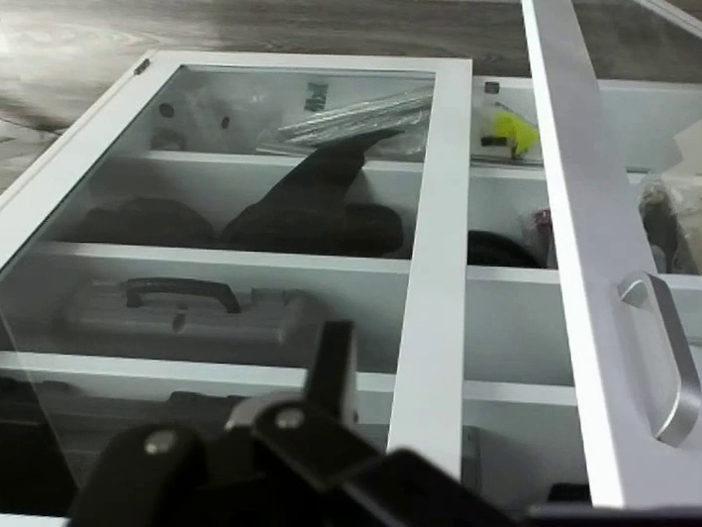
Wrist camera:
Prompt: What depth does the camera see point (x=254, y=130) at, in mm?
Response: 1402 mm.

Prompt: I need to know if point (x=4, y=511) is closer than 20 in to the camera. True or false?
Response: False.

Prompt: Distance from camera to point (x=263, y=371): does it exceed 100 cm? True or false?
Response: False.

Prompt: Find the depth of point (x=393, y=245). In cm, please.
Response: 102.9 cm.

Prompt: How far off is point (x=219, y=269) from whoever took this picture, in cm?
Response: 93.4 cm.

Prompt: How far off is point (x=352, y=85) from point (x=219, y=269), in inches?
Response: 22.9 in.

